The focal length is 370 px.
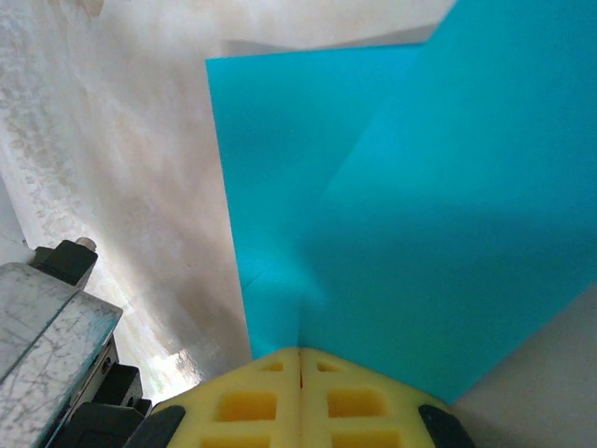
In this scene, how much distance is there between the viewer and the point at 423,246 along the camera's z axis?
6.0cm

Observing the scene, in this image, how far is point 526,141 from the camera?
0.149ft

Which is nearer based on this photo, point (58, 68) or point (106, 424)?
point (106, 424)

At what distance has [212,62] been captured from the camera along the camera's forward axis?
0.078 metres

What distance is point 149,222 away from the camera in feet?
0.468

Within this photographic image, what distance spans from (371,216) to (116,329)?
25.8 centimetres

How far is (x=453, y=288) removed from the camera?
0.194 feet

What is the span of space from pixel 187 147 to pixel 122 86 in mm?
41

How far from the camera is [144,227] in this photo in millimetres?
149

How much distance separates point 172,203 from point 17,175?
382 millimetres

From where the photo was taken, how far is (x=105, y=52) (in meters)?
0.121

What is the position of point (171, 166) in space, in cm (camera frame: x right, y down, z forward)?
(-3.9, -1.9, 11.3)

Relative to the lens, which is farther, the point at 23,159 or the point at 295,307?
the point at 23,159

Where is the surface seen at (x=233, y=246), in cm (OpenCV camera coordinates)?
(-1.8, 0.5, 10.1)

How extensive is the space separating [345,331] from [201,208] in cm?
5.6

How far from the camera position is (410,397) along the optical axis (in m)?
0.067

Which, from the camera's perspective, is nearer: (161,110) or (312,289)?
(312,289)

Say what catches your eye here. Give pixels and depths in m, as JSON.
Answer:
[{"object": "teal paper", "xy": [420, 187], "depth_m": 0.057}]
